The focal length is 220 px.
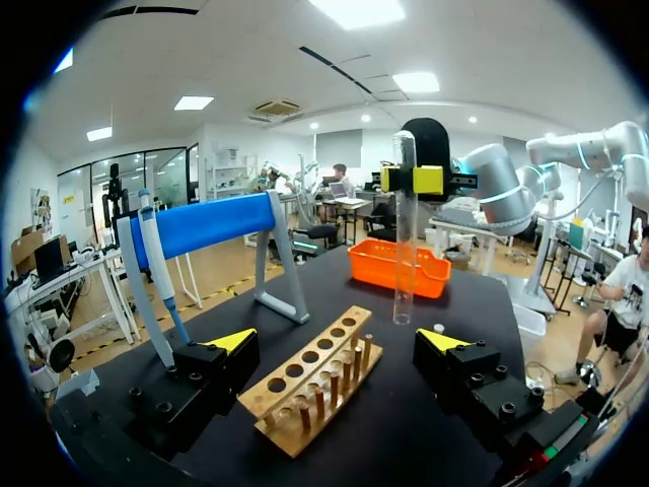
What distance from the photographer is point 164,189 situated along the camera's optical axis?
4.00 m

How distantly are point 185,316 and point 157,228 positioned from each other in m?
1.84

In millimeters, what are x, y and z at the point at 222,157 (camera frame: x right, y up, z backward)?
(-2442, 2090, -3876)

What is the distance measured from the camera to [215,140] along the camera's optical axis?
12.281 ft

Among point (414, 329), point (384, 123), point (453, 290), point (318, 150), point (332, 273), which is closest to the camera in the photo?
point (414, 329)

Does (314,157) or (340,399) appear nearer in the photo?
(340,399)

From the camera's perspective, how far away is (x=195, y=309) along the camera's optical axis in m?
1.65

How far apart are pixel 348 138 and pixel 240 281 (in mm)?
4920

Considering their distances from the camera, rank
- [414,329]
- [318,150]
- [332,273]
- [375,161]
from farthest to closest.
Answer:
[318,150]
[375,161]
[332,273]
[414,329]

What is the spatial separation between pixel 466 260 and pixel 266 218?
238.0 centimetres

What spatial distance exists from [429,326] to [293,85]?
141.48 inches

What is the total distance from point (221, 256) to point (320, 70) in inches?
119.66

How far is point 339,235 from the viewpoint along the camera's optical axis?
3.31 meters

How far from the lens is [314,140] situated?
585.5 centimetres

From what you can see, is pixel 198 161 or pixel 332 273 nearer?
pixel 332 273

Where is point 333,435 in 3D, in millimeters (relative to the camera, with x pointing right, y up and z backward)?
(-3, -236, -206)

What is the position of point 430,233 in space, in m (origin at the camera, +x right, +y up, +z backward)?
(1.632, 0.347, -3.436)

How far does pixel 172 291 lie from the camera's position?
21.5cm

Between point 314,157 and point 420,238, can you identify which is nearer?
point 420,238

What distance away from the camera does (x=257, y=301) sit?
513 millimetres

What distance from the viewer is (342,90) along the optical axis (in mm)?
2822

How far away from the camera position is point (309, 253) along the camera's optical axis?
9.317 feet

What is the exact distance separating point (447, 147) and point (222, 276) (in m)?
2.59
